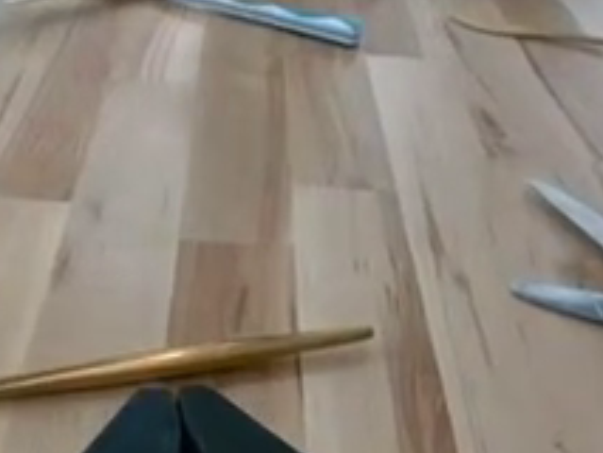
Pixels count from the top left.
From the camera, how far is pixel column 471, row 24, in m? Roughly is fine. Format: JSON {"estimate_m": 0.58}
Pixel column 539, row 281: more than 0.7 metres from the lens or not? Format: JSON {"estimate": false}
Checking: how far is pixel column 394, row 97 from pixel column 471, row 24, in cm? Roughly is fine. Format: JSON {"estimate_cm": 12}
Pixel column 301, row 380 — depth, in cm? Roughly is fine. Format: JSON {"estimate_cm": 29}
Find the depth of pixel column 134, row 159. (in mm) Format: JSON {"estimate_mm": 395}
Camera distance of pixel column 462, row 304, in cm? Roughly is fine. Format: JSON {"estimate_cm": 34}
